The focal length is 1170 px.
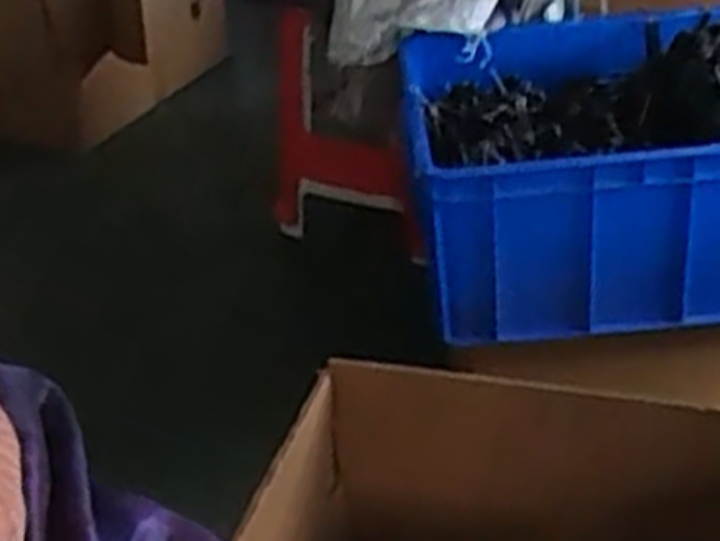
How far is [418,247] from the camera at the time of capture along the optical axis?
217.4 centimetres

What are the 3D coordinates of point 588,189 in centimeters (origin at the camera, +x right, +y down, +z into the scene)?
(26.3, -9.3, 133.9)

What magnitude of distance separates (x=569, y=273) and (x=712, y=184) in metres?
0.20

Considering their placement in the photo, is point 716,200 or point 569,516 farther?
point 716,200

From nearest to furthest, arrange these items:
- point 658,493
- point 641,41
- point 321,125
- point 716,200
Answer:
point 658,493
point 716,200
point 641,41
point 321,125

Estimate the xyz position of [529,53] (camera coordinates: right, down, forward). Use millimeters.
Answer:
(237, -303, 1634)

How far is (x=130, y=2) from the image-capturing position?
263.7cm

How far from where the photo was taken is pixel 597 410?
1.13m

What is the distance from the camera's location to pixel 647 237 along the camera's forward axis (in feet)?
4.53

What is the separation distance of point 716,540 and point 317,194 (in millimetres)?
1365

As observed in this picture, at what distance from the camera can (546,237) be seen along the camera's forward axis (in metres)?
1.37

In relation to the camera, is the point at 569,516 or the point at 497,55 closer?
the point at 569,516

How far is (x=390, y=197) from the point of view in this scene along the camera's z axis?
2.23 m

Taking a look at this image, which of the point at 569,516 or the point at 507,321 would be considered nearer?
the point at 569,516

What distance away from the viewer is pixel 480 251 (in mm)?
1375

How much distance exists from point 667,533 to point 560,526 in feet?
0.37

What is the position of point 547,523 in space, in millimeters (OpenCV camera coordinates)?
(200, 268, 1235)

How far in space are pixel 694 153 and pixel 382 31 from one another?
570 millimetres

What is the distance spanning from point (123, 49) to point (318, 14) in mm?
794

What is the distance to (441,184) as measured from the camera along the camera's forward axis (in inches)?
52.24

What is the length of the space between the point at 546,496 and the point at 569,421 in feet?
0.36

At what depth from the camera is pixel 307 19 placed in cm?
211.0

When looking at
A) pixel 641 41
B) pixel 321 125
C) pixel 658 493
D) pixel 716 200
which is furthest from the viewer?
pixel 321 125
